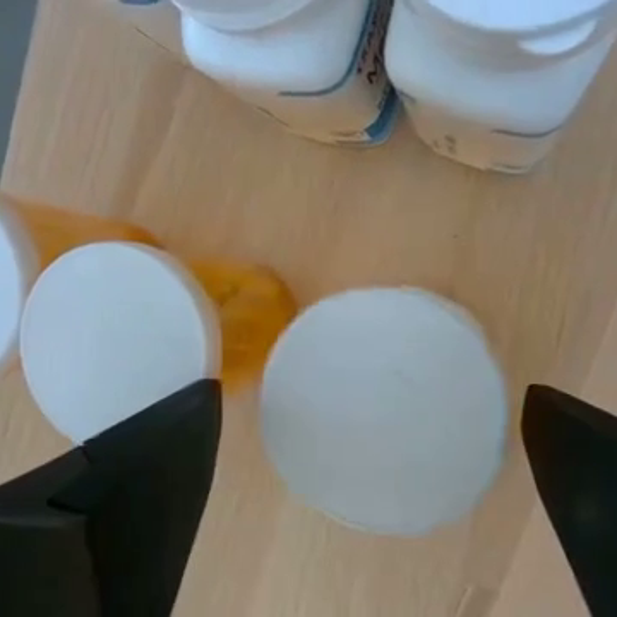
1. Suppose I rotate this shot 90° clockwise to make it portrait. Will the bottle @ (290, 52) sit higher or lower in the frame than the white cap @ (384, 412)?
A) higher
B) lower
A)
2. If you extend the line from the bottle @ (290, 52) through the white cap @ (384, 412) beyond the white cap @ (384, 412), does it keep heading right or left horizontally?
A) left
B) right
B)
